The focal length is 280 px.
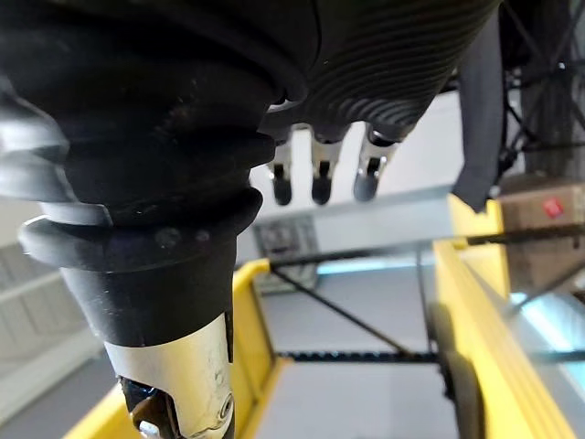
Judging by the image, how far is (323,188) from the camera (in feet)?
0.566

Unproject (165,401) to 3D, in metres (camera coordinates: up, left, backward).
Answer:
(-0.050, 0.035, -0.082)

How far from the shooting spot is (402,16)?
62 millimetres

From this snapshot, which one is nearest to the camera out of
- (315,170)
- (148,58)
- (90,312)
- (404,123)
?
(148,58)

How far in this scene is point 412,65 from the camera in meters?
0.075

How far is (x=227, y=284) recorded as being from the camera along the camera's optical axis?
3.15 inches

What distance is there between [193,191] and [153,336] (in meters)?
0.041

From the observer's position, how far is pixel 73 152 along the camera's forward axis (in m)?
0.051

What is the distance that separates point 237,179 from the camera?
0.072m

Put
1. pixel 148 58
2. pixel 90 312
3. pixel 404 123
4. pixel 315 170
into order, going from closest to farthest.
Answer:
pixel 148 58 → pixel 90 312 → pixel 404 123 → pixel 315 170

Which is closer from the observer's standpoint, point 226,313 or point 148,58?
point 148,58

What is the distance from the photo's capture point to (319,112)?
0.098m

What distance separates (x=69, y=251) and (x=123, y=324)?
2.3cm

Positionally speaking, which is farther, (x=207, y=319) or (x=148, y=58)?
(x=207, y=319)

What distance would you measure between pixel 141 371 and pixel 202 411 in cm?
2.5

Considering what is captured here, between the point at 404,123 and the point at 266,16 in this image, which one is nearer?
the point at 266,16

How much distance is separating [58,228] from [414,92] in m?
0.103

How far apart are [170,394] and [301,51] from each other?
9.7cm

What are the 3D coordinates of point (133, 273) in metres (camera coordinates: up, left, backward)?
(-0.010, 0.034, -0.063)

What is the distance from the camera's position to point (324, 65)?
74mm

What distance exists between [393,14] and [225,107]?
0.043 meters

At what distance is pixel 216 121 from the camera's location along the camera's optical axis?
2.38 inches

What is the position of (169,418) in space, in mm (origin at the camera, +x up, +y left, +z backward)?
(-57, 35, -85)
